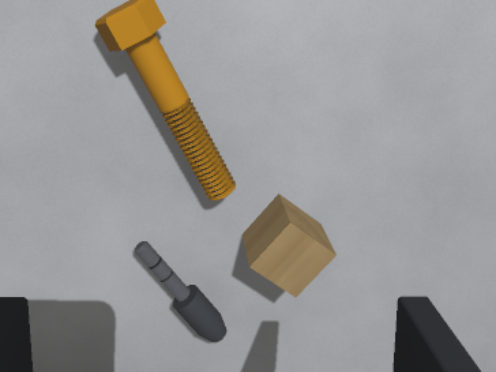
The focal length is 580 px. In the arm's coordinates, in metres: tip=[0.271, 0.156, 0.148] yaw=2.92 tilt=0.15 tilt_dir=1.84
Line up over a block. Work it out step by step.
Block: pixel (288, 245)
Going straight down, the gripper lands at: (194, 174)
Error right in the picture ≈ 0.033 m
Error up in the picture ≈ -0.019 m
Picture right, in the arm's axes = (cos(yaw), sin(yaw)) = (cos(2.92), sin(2.92)) = (-0.976, 0.220)
Picture up, in the arm's axes = (-sin(yaw), cos(yaw)) = (-0.220, -0.976)
Move = error right · picture right + error up · picture up = 0.033 · (-0.976, 0.220) + (-0.019) · (-0.220, -0.976) = (-0.028, 0.026) m
Goal = tip + move = (0.271, 0.156) + (-0.028, 0.026) = (0.243, 0.182) m
Distance to move = √((-0.028)² + 0.026²) = 0.038 m
Lined up already (within 0.02 m)? 0.038 ≥ 0.02, so no
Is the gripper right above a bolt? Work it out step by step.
Bolt: pixel (165, 87)
Going straight down, the gripper lands at: (194, 174)
Error right in the picture ≈ -0.010 m
Error up in the picture ≈ 0.040 m
Picture right, in the arm's axes = (cos(yaw), sin(yaw)) = (cos(2.92), sin(2.92)) = (-0.976, 0.220)
Picture up, in the arm's axes = (-sin(yaw), cos(yaw)) = (-0.220, -0.976)
Move = error right · picture right + error up · picture up = -0.010 · (-0.976, 0.220) + 0.040 · (-0.220, -0.976) = (0.001, -0.041) m
Goal = tip + move = (0.271, 0.156) + (0.001, -0.041) = (0.272, 0.115) m
Distance to move = √(0.001² + (-0.041)²) = 0.041 m
Lined up (within 0.02 m)? 0.041 ≥ 0.02, so no
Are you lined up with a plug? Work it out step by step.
Plug: pixel (186, 296)
Going straight down, the gripper lands at: (194, 174)
Error right in the picture ≈ -0.004 m
Error up in the picture ≈ -0.049 m
Picture right, in the arm's axes = (cos(yaw), sin(yaw)) = (cos(2.92), sin(2.92)) = (-0.976, 0.220)
Picture up, in the arm's axes = (-sin(yaw), cos(yaw)) = (-0.220, -0.976)
Move = error right · picture right + error up · picture up = -0.004 · (-0.976, 0.220) + (-0.049) · (-0.220, -0.976) = (0.015, 0.047) m
Goal = tip + move = (0.271, 0.156) + (0.015, 0.047) = (0.286, 0.203) m
Distance to move = √(0.015² + 0.047²) = 0.049 m
Lined up (within 0.02 m)? 0.049 ≥ 0.02, so no
